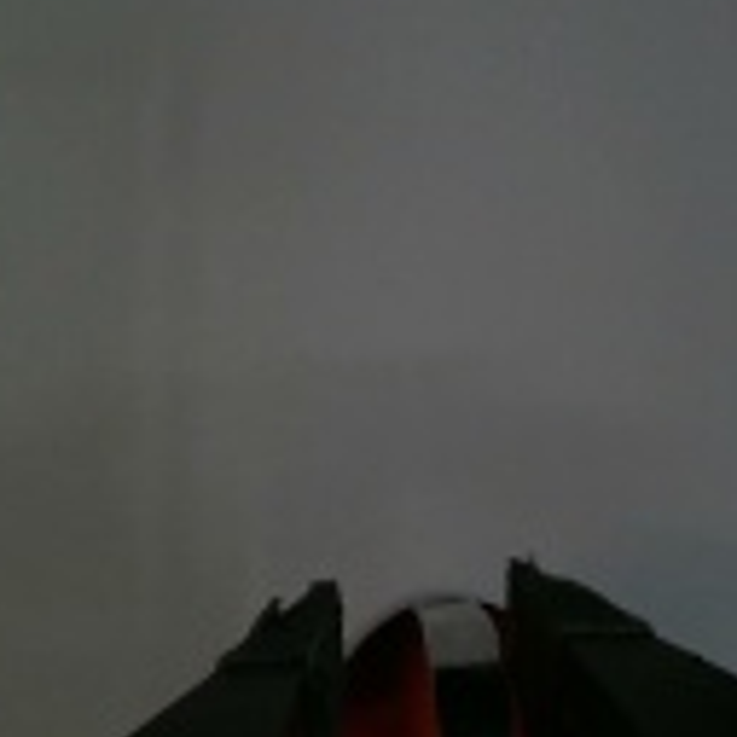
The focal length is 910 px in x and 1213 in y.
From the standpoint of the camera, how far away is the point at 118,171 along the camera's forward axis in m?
0.211

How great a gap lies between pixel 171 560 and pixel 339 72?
0.092 meters

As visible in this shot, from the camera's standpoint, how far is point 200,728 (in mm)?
94

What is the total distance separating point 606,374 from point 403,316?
47 millimetres

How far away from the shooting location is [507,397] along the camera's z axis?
0.205 meters

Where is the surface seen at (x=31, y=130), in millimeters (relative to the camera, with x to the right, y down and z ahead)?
(-77, -40, 213)

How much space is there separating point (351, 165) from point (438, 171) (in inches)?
0.78

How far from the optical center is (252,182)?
8.32 inches

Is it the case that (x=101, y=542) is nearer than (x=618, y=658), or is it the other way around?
(x=618, y=658)

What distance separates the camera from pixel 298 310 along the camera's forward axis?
207mm

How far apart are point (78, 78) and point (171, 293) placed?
4.3cm

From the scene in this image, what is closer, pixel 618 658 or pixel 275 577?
pixel 618 658

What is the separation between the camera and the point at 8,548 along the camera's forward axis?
198 millimetres

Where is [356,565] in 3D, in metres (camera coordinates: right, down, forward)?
(-0.003, 0.033, 0.199)

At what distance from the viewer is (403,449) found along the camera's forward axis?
0.203 meters

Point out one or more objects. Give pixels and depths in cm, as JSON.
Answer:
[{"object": "white cutting board", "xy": [217, 176], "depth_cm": 21.1}]

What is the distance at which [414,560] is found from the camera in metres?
0.199
